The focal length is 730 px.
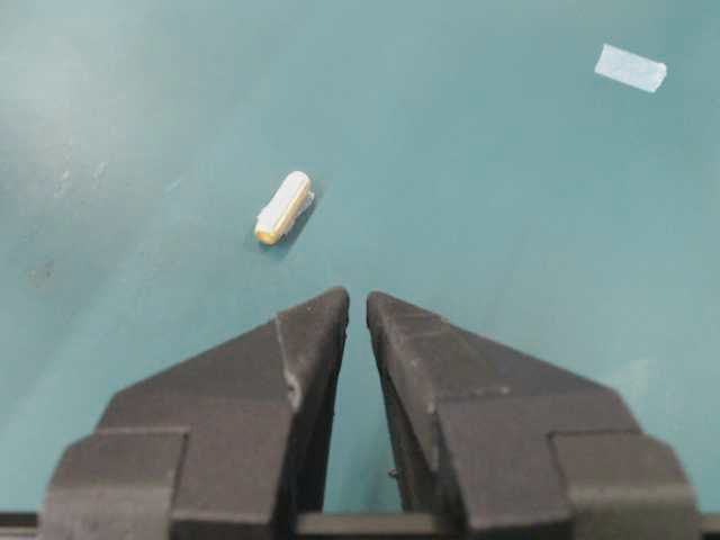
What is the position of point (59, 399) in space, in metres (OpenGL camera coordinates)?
(-0.076, -0.031, -0.186)

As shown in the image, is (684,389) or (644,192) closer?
(684,389)

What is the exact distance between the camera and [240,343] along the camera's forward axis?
104 mm

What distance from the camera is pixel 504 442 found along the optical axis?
0.262 ft

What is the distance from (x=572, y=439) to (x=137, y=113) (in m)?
0.197

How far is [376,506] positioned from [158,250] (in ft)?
0.313

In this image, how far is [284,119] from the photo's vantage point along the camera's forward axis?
0.247m

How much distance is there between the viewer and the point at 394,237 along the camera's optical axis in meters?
0.230

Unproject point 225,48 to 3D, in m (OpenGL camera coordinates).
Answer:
(-0.046, 0.082, -0.259)

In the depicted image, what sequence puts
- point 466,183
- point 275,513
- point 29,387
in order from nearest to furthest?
point 275,513, point 29,387, point 466,183

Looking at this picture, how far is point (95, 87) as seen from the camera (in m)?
0.240

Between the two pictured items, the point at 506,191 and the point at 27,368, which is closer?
the point at 27,368

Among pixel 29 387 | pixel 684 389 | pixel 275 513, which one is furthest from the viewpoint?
pixel 684 389

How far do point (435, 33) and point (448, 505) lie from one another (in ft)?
0.775

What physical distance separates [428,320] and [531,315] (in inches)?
4.18

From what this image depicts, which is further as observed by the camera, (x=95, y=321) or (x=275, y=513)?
(x=95, y=321)

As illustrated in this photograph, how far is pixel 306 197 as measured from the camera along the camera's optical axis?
0.758ft

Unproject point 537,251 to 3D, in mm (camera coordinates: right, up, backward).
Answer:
(59, 9, -236)

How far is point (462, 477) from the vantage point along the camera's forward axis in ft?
0.253

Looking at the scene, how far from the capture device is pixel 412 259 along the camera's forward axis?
0.227m

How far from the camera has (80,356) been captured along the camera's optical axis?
19.3 centimetres

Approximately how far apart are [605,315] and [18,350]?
0.170 metres

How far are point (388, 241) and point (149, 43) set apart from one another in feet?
0.363
